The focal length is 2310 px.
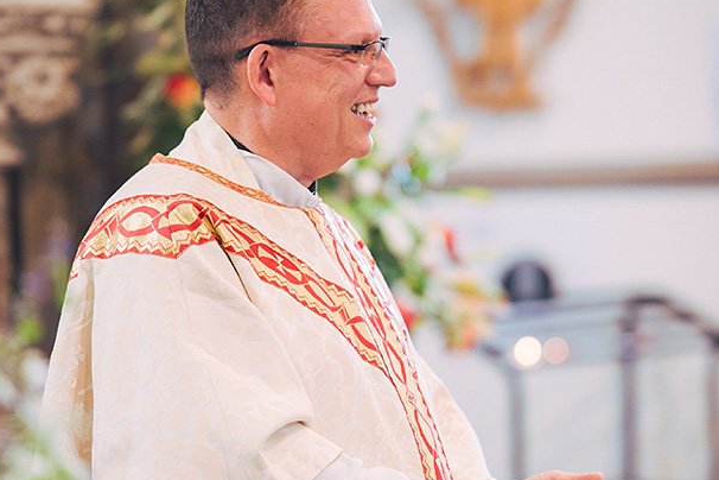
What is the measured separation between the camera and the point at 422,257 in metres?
5.84

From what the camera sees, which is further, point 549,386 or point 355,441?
point 549,386

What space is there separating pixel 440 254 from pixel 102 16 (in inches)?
48.5

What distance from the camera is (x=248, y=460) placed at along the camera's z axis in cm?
276

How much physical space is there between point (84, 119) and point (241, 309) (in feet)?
12.4

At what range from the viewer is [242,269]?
122 inches

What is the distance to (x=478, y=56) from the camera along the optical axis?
1019 cm

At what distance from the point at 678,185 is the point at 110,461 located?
702 centimetres

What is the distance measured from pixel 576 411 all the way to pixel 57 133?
3.77 meters

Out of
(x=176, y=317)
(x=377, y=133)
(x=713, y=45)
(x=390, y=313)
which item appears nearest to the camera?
(x=176, y=317)

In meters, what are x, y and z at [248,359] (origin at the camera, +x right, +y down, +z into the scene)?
(-0.14, 0.15, 2.91)

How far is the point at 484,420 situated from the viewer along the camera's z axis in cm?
1011

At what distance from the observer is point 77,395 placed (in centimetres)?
313

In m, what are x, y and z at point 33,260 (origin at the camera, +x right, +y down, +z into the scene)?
(-0.92, 0.06, 6.57)

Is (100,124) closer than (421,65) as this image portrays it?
Yes

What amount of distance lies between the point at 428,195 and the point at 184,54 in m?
0.86

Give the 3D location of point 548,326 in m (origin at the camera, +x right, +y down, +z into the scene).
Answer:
(0.77, 0.35, 9.36)

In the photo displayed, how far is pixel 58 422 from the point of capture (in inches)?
120

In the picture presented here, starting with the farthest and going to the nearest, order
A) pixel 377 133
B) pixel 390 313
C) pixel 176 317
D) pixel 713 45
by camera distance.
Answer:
pixel 713 45 > pixel 377 133 > pixel 390 313 > pixel 176 317

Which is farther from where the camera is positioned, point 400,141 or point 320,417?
point 400,141

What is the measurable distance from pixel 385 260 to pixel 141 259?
9.19 ft

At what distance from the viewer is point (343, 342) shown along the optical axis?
315 centimetres

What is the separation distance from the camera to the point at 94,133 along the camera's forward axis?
21.9ft
